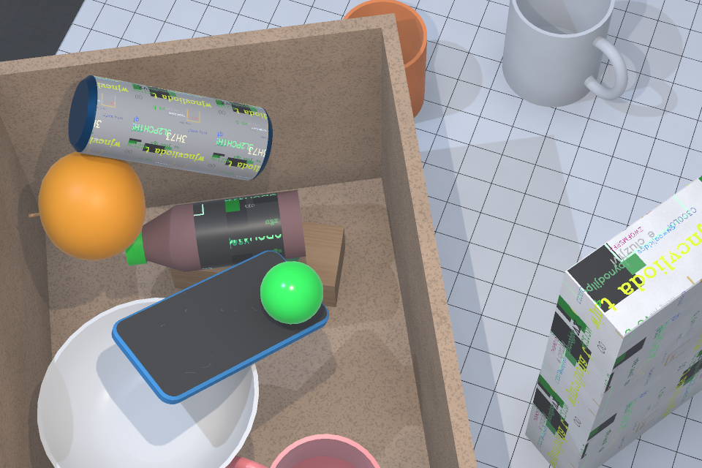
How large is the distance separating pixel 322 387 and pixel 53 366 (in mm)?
231

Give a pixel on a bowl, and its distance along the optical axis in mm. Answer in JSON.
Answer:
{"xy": [126, 414], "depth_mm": 1077}

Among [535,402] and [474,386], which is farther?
[474,386]

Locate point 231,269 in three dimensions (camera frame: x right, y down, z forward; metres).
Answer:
(-0.083, 0.025, 1.077)

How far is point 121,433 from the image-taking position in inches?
42.13

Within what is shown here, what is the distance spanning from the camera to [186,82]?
3.661ft

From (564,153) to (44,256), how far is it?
1.428 ft

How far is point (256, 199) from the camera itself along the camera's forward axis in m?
1.117

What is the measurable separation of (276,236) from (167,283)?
16.8cm

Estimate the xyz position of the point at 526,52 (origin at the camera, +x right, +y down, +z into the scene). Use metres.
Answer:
(0.143, -0.147, 1.259)

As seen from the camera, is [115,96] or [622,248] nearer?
[622,248]

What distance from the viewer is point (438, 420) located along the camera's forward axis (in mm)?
1043

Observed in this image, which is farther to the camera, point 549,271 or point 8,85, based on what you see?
point 549,271

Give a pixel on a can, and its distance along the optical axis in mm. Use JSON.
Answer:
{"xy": [169, 129], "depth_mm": 1052}

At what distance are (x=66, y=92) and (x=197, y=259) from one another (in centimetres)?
15.1

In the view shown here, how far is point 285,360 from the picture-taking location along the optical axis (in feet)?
3.968

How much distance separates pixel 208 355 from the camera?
1026 millimetres

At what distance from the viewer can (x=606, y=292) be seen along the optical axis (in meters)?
0.917

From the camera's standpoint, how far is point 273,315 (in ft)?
3.420
